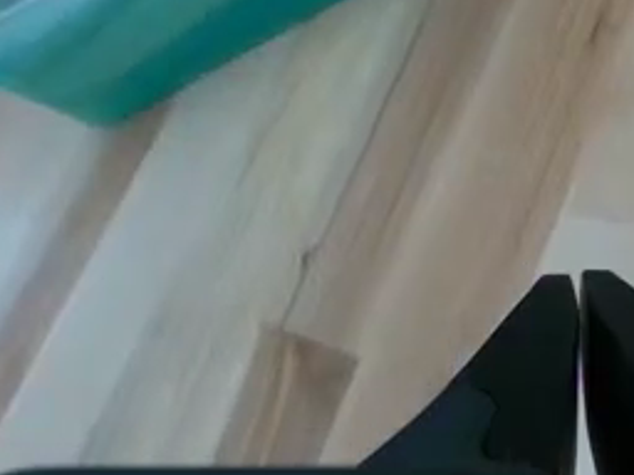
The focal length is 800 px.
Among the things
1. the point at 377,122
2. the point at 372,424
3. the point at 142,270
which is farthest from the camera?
the point at 142,270

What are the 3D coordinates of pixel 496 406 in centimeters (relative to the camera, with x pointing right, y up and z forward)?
(1.5, -1.4, 6.7)

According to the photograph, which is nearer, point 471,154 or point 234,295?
point 471,154

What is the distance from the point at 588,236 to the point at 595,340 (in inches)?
5.56

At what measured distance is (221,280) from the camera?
0.287 meters

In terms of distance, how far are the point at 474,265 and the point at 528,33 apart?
82 mm

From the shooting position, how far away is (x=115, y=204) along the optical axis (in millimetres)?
334

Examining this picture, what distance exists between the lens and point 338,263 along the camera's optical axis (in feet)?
0.862

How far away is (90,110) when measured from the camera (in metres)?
0.344

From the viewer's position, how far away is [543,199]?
22.9cm

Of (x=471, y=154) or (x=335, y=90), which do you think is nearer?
(x=471, y=154)

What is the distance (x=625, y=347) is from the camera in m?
0.077

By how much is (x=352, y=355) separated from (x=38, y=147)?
19.7cm

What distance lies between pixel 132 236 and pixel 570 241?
17.1cm

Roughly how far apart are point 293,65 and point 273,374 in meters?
0.118

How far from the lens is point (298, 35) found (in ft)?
1.036

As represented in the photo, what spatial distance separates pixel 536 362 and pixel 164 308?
233 mm

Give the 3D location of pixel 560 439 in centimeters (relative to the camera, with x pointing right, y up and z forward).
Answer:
(2.0, -1.6, 6.3)

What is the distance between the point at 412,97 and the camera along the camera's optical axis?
27.2 cm

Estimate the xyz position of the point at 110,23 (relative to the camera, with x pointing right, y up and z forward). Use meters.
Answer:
(-0.073, 0.078, 0.309)

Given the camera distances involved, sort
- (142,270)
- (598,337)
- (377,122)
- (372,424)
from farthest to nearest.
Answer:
1. (142,270)
2. (377,122)
3. (372,424)
4. (598,337)

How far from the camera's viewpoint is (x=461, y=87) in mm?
261

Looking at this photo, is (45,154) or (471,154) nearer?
(471,154)
